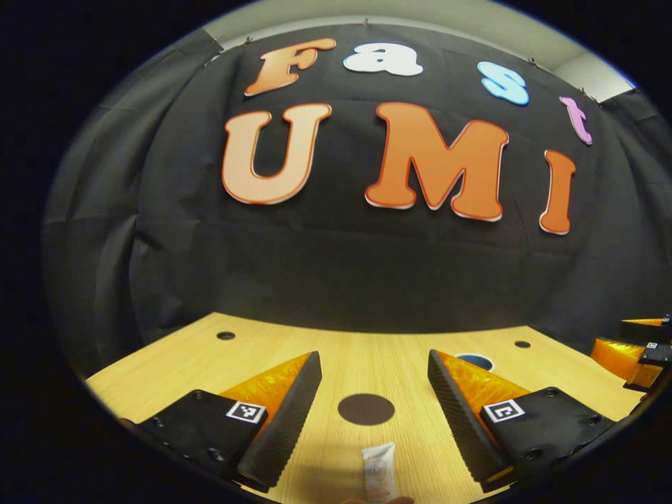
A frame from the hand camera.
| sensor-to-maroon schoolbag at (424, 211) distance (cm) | Not in view |
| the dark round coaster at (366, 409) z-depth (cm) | 26.7 |
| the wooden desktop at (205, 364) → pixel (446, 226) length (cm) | 67.6 |
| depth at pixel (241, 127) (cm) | 50.7 |
